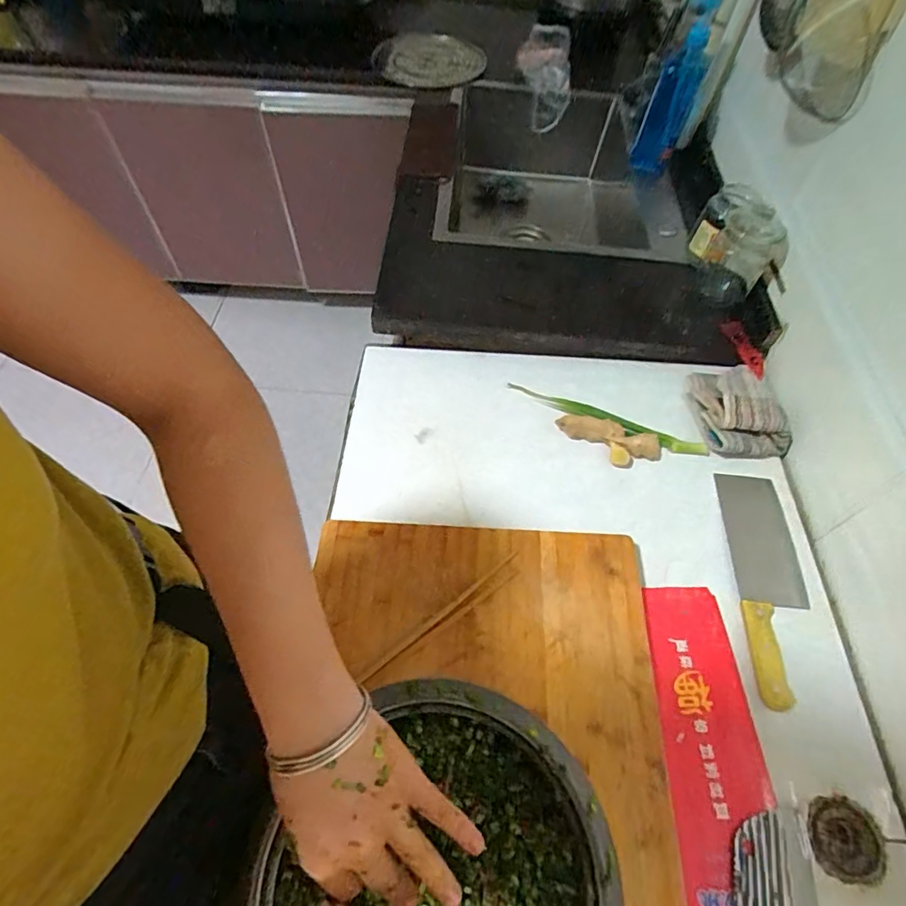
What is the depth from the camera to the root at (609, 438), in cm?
71.3
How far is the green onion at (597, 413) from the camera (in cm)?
73.9
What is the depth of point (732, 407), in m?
0.707
